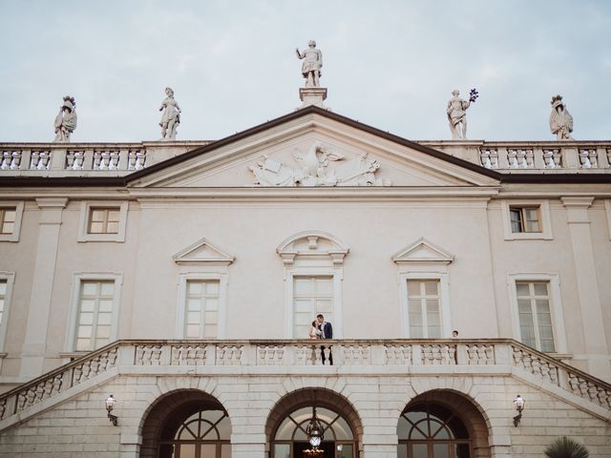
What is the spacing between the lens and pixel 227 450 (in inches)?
797

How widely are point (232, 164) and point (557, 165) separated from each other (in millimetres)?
11025

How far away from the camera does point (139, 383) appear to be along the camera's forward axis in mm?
18516

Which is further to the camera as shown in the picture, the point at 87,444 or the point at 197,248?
the point at 197,248

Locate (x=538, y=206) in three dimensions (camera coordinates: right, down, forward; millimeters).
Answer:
(7752, -745, 23016)

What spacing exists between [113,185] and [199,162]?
294cm

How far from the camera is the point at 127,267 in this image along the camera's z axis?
2223 centimetres

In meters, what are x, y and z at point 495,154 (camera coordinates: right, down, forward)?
(6.55, -2.58, 23.83)

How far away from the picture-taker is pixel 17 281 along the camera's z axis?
72.9 ft

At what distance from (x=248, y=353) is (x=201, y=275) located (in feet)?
13.4

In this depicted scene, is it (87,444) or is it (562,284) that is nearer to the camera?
(87,444)

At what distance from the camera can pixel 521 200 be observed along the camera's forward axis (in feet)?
75.4

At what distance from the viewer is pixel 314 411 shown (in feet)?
66.7

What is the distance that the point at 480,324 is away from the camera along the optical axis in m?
21.2

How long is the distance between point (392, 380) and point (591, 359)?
668 cm

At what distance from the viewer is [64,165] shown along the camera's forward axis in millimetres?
23703

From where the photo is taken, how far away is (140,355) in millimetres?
18797

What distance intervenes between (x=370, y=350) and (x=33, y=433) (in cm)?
901

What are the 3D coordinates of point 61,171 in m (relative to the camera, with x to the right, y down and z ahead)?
(-8.28, -1.96, 23.53)

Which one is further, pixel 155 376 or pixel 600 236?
pixel 600 236

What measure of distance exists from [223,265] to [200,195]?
8.43ft
